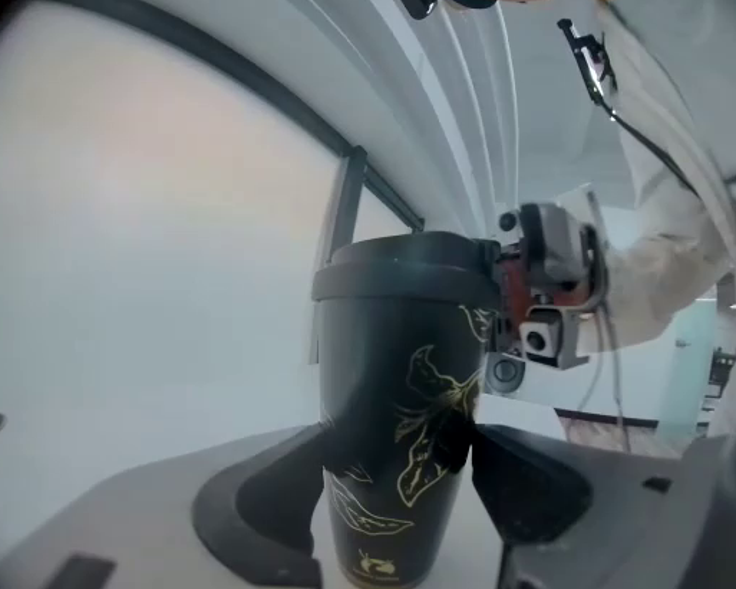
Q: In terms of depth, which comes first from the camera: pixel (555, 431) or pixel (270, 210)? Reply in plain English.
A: Weighing pixel (555, 431) against pixel (270, 210) for camera distance, the nearer is pixel (555, 431).
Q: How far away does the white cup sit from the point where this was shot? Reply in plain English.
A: This photo doesn't show any white cup.
